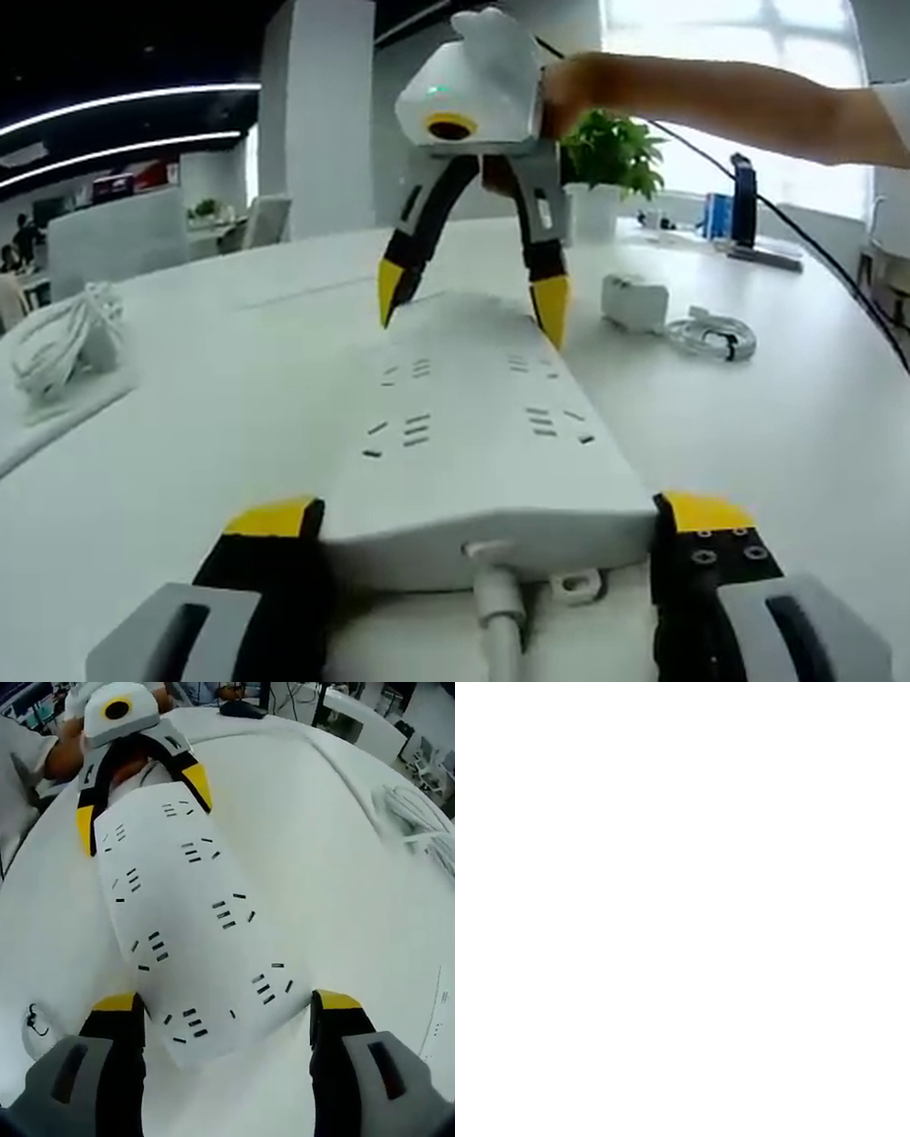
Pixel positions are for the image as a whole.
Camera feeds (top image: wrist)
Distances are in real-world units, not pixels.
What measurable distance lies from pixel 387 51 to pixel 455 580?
4.30m

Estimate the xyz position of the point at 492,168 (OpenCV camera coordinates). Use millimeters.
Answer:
(25, -117, 250)

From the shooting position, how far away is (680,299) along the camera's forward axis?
0.36m

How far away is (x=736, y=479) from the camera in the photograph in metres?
0.12

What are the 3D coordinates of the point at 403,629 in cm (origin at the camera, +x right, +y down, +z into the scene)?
(-1.5, 7.6, 8.3)

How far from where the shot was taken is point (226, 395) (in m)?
0.20

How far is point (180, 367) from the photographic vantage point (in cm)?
24.0

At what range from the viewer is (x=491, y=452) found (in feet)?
0.34

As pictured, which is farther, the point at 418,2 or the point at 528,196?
the point at 418,2

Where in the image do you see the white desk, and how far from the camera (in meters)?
(162, 468), 0.138 meters

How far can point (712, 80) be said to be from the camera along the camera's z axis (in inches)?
8.05

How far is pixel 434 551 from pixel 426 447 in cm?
3.3

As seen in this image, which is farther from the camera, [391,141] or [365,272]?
[391,141]

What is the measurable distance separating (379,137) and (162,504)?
403.1cm

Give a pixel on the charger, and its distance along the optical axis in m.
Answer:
(631, 302), 0.263 m

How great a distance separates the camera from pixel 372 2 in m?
2.25

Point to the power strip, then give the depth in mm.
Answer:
[485, 446], 107 mm

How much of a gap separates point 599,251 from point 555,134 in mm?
441

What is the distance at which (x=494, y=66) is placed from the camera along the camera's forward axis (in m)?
0.17

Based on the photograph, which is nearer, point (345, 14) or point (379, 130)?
point (345, 14)
